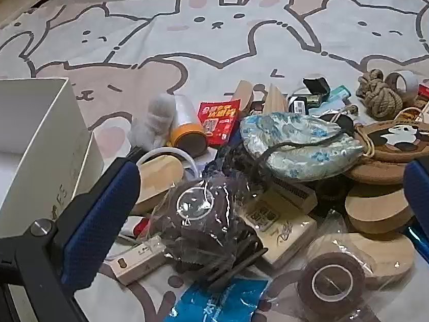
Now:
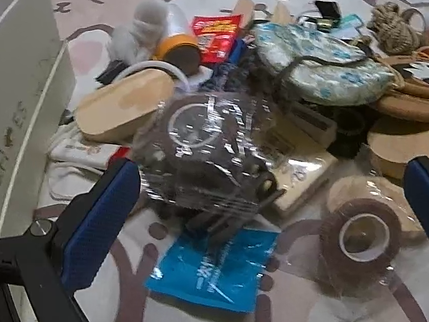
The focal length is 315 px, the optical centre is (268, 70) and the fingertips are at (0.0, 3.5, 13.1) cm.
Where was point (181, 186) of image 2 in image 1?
[184, 248]
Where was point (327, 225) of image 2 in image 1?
[303, 273]
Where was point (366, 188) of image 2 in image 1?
[333, 245]
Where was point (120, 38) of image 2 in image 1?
[137, 128]
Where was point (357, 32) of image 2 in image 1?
[343, 103]
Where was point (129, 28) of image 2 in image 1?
[144, 120]
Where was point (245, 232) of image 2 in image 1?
[242, 281]
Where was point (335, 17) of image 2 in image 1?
[323, 91]
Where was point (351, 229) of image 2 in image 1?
[321, 277]
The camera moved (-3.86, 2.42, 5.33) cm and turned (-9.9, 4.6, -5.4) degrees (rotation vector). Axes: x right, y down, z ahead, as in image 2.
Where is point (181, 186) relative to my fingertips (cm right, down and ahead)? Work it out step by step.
Match in image 1: (184, 248)
Lens distortion: too large to triangulate
Estimated depth ≈ 14.8 cm
Right of the camera ≈ -4.4 cm
Down from the camera ≈ 5.9 cm
Offset = (right, down, depth) - fingertips = (-4.4, 5.9, 14.8) - (0.0, 3.5, 13.1) = (-4.4, 2.4, 1.7) cm
Between the fingers? no
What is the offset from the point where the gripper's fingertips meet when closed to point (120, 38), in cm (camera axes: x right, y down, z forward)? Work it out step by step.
Match in image 1: (137, 128)
Lens distortion: too large to triangulate
Estimated depth ≈ 27.5 cm
Right of the camera ≈ -14.1 cm
Down from the camera ≈ -3.1 cm
Offset = (right, down, depth) - fingertips = (-14.1, -3.1, 27.5) - (0.0, 3.5, 13.1) = (-14.1, -6.6, 14.4) cm
Between the fingers? no
